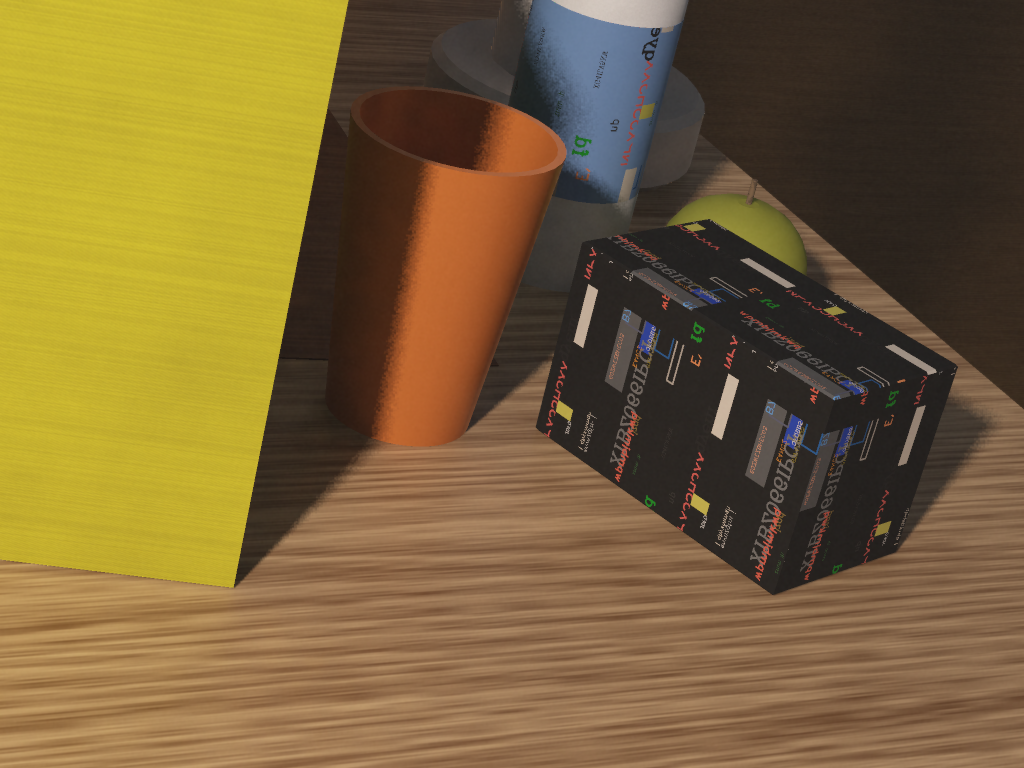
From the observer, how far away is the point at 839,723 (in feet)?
2.427

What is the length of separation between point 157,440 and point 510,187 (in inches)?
6.06

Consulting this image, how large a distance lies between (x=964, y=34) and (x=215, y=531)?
357.0cm

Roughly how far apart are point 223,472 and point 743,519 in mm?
186

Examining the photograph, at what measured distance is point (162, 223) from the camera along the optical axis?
0.673 metres

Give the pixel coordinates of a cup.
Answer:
[431,255]

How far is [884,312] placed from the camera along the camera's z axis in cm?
103.5

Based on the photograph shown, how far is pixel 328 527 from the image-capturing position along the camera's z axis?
77.7 centimetres

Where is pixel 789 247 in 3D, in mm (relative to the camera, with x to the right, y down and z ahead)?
(109, -53, 948)

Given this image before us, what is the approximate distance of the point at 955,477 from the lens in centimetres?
90.8

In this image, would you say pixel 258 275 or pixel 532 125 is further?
pixel 532 125

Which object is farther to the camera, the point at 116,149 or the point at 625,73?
the point at 625,73

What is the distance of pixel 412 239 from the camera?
794 mm

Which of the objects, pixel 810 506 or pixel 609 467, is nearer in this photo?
pixel 810 506

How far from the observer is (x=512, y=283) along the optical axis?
2.687 ft

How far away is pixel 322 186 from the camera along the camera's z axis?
102.2 cm

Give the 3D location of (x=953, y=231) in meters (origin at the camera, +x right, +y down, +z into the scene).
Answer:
(0.596, -0.206, 3.267)

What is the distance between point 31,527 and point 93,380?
0.053 metres
